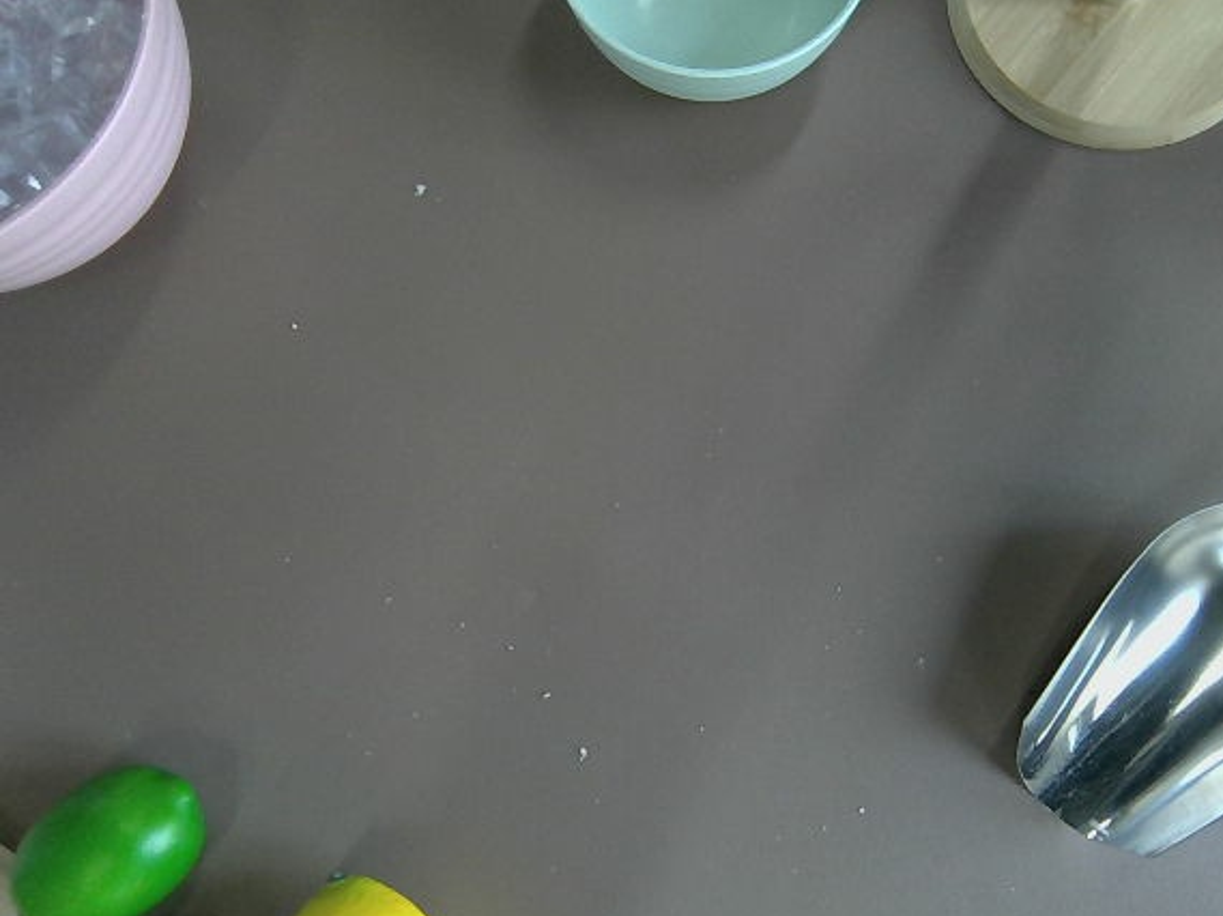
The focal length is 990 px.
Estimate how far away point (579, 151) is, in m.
0.448
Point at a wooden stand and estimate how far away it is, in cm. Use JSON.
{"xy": [1110, 54], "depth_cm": 44.0}
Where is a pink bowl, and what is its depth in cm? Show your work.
Pixel: (102, 194)
Edges: (38, 282), (181, 25)
Size in the image = sqrt((181 - 38)**2 + (282 - 25)**2) = 294 px
Physical size ~ 11.6 cm
Distance from the camera = focal length * physical size / size in the image = 990 * 11.6 / 294 = 39.1 cm
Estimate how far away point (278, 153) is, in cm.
45.0
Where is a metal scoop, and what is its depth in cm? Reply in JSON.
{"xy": [1219, 667], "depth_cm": 38.2}
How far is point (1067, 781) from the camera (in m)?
0.384
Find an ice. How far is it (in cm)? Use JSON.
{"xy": [69, 16], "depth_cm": 39.7}
